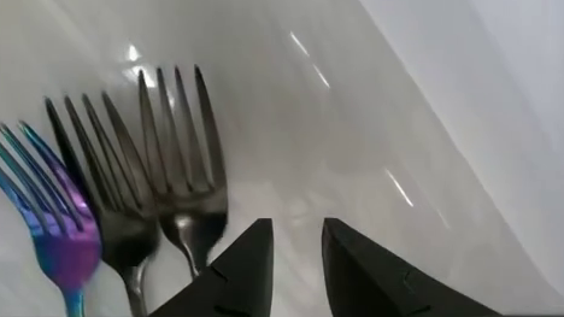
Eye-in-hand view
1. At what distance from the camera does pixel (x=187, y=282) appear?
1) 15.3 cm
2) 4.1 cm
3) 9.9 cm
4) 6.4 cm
1)
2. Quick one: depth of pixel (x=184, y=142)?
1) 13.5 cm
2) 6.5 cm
1)
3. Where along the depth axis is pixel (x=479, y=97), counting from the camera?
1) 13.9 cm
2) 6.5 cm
1)
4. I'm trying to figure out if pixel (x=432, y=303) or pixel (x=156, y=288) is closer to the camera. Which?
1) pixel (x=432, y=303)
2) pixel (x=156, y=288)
1)
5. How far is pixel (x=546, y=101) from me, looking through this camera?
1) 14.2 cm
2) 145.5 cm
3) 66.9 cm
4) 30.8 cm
1)
